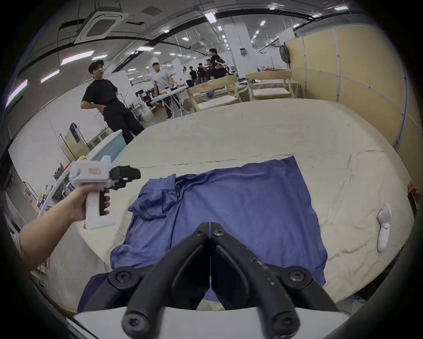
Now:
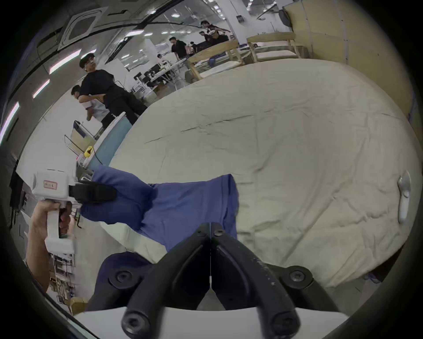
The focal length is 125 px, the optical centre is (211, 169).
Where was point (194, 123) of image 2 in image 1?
[188, 157]
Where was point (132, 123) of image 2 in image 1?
[126, 142]
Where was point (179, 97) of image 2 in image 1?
[176, 126]
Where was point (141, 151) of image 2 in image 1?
hidden
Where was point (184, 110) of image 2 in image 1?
[179, 141]
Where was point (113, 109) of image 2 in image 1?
[110, 123]
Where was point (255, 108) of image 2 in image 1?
[246, 150]
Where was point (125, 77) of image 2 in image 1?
[127, 92]
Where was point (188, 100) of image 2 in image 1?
[184, 132]
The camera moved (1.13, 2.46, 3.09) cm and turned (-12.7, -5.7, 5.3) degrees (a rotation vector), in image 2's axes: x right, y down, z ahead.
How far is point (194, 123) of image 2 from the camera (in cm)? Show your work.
In image 1: (188, 157)
Lens distortion: small
With the camera's turn undone = (188, 157) rotated by (12.7, 5.7, -5.3) degrees = (198, 130)
Shift in y = 130 - 123 = 7 px, too small to triangulate
Depth ≈ 47.0 cm
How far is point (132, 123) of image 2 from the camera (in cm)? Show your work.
In image 1: (126, 142)
Lens distortion: too large to triangulate
Depth ≈ 127.5 cm
